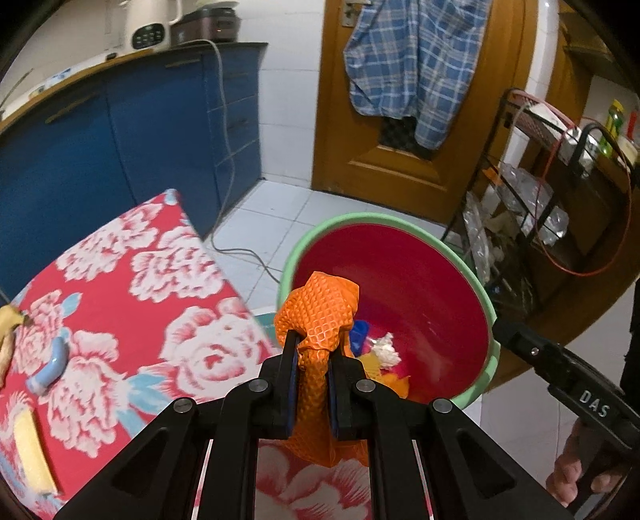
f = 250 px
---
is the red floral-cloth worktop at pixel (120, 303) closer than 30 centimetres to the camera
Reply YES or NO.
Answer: YES
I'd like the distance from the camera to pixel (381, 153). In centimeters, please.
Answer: 100.9 centimetres
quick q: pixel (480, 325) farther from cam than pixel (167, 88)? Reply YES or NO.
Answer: NO
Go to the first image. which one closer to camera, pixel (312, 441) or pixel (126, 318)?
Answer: pixel (312, 441)
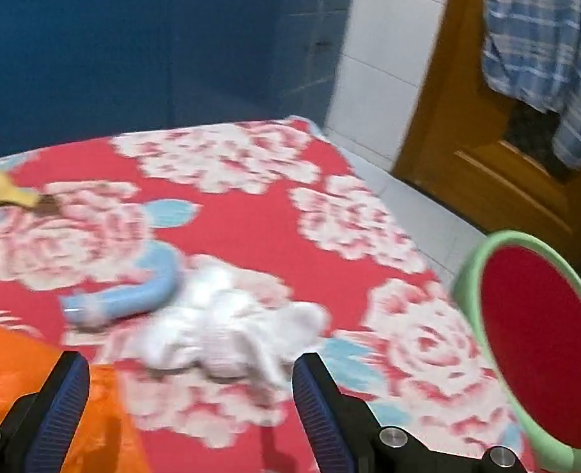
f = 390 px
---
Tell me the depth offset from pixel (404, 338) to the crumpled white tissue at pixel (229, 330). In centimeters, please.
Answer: -6.4 centimetres
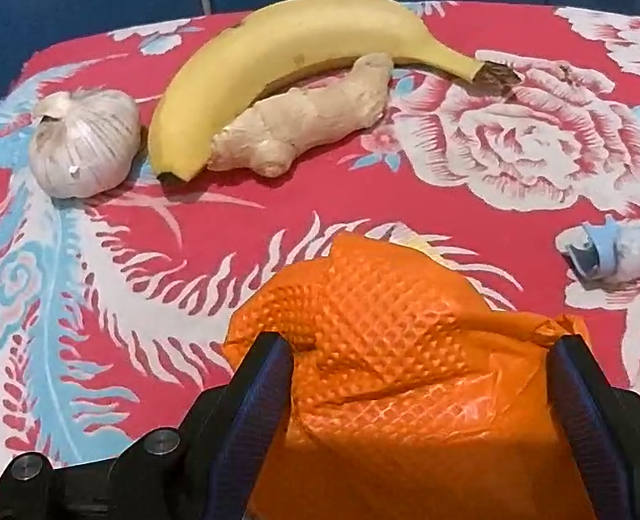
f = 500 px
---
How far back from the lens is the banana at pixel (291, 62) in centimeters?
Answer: 21.4 centimetres
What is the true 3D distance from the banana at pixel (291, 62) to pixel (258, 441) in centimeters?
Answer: 17.1 centimetres
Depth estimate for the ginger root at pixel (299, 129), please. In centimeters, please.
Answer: 18.8 centimetres
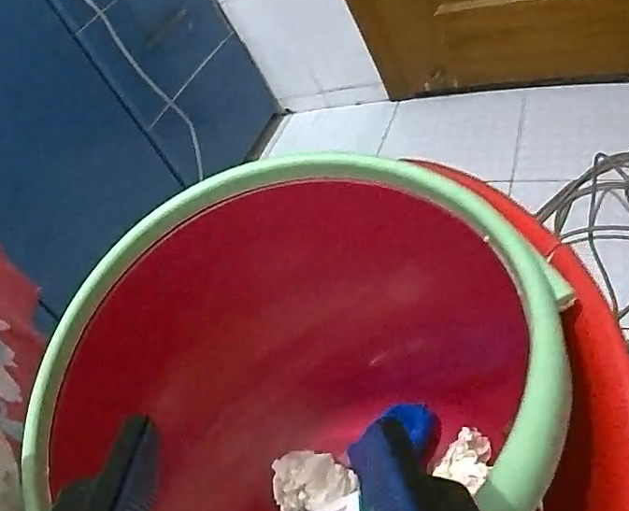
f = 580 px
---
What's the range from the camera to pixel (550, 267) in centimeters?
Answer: 22.3 centimetres
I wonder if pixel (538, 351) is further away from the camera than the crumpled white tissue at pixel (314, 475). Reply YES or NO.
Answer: NO
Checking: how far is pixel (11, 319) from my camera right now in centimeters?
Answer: 39.7 centimetres
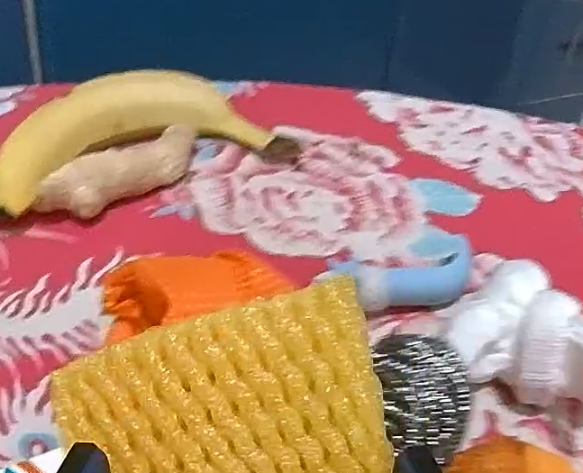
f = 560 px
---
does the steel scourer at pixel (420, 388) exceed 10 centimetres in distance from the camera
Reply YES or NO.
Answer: YES
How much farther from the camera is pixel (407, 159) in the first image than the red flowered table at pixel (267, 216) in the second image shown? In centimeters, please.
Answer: 69.7 centimetres
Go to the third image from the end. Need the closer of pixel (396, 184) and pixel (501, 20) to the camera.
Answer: pixel (396, 184)
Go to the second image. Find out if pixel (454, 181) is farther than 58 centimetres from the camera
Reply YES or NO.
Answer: YES
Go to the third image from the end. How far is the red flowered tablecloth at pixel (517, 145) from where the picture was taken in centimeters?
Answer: 19.3 centimetres
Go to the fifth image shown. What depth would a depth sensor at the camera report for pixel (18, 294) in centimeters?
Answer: 21.4 centimetres
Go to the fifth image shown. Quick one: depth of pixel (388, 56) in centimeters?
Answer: 74.5 centimetres
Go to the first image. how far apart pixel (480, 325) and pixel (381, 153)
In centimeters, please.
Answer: 98.9 centimetres
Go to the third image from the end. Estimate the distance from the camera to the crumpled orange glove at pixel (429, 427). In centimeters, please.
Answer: 9.7 centimetres
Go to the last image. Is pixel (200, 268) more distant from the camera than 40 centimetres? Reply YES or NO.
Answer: NO
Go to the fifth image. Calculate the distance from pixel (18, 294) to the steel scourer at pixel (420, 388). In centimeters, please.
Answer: 16.5 centimetres
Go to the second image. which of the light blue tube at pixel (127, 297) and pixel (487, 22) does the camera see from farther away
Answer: pixel (487, 22)
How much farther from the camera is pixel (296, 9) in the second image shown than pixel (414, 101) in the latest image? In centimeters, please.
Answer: 50.8 centimetres
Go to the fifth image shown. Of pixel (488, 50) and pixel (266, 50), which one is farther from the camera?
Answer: pixel (488, 50)
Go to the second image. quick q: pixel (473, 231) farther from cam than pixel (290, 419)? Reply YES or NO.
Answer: YES
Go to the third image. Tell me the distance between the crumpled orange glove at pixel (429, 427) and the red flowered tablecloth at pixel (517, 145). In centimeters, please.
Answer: 14.0 centimetres
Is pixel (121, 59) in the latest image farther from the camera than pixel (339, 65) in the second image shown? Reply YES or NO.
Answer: NO
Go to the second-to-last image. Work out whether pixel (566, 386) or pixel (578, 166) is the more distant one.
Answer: pixel (578, 166)
